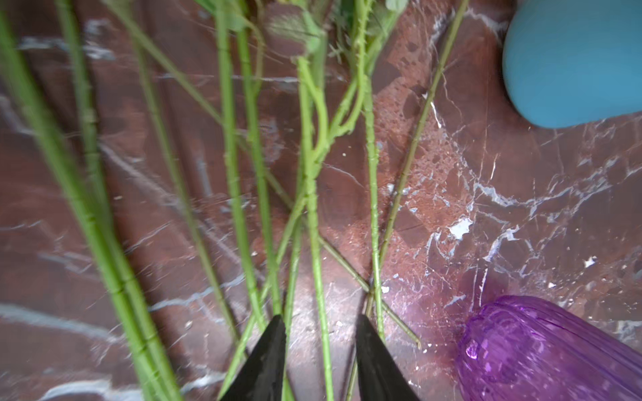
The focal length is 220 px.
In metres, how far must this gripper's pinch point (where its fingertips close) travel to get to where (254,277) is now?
0.071

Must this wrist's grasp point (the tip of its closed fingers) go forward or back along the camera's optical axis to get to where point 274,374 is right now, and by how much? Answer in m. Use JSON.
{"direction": "back", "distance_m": 0.018}

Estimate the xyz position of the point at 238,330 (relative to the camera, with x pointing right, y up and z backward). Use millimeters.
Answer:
(-55, -83, -152)

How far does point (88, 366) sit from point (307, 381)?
0.137 m

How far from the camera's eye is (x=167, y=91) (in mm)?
131

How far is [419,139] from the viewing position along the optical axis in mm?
169

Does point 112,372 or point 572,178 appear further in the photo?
point 572,178

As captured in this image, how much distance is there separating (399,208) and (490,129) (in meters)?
0.098

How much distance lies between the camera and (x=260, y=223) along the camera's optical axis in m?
0.149

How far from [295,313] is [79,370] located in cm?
13.0

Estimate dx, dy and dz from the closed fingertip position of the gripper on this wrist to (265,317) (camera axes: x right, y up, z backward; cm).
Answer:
(-3.7, -2.5, -6.0)

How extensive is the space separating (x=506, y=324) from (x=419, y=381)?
82mm

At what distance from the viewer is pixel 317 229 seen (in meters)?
0.155

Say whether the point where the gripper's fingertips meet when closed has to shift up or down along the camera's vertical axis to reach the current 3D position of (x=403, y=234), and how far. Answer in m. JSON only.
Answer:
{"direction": "up", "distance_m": 0.026}

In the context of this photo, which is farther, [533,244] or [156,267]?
[533,244]

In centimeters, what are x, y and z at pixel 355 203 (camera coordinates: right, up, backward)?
(2.5, -0.2, -16.2)

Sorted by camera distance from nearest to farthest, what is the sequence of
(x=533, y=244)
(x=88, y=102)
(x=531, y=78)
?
(x=88, y=102) < (x=531, y=78) < (x=533, y=244)

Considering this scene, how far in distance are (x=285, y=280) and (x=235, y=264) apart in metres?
0.034

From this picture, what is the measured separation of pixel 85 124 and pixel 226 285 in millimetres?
116

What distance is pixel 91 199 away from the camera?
4.74 inches

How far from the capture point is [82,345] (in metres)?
0.133

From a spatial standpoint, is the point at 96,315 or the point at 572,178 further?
the point at 572,178

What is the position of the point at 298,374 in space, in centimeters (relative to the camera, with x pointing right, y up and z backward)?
(-1.6, -11.9, -16.3)

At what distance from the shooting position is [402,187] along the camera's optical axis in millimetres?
164

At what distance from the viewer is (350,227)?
16.3 cm

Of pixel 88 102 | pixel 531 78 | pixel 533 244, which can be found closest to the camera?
pixel 88 102

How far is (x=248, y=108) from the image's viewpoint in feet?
0.462
